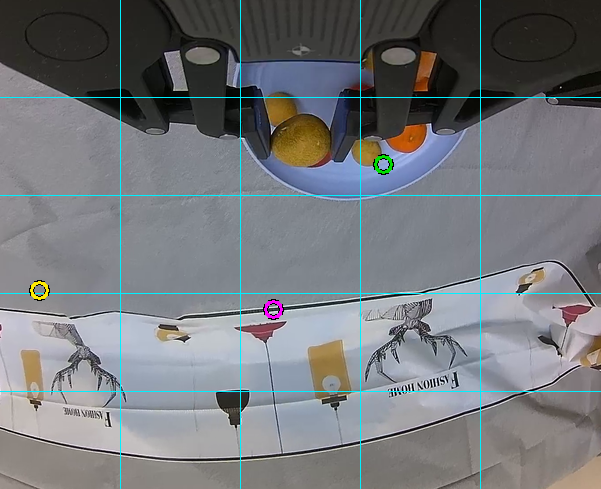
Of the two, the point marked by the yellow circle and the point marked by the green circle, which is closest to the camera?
The point marked by the green circle
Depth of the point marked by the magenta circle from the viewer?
47 cm
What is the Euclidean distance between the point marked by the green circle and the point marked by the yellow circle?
51 cm
